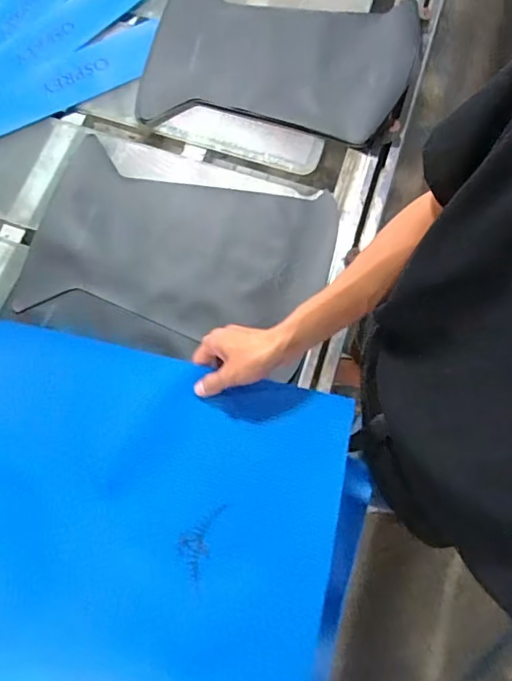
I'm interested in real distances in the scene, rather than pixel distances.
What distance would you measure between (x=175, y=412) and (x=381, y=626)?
42.85 inches

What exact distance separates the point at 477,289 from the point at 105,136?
68.2 cm

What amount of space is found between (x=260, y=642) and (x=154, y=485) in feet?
0.639

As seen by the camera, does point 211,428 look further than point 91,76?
No

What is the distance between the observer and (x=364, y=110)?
80.4 centimetres

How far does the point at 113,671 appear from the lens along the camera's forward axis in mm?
577

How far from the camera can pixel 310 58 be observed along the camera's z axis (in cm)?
83.4

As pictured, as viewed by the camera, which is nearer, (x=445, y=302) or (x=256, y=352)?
(x=445, y=302)

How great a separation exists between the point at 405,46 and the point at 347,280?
55.5 centimetres

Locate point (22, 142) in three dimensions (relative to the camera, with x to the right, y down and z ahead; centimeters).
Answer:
(-40.1, -34.2, 80.3)

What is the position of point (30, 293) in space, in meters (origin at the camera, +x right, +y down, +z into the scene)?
(-0.349, -0.078, 0.764)

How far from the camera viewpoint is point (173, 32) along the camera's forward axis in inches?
33.21

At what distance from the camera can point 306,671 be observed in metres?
0.535

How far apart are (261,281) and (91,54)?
54.1cm

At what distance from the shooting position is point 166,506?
63.2cm

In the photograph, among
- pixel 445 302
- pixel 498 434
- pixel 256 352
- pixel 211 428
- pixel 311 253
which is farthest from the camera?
pixel 311 253

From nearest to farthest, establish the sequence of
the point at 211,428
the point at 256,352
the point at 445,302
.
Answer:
1. the point at 445,302
2. the point at 256,352
3. the point at 211,428

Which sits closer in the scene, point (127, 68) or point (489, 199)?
point (489, 199)

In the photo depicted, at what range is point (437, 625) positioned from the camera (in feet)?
4.705

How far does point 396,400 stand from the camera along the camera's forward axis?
0.521 meters

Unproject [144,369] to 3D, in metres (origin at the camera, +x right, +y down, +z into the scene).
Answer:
(-0.144, 0.032, 0.656)

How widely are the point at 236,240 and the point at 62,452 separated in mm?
374

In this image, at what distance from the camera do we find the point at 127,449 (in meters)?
0.652
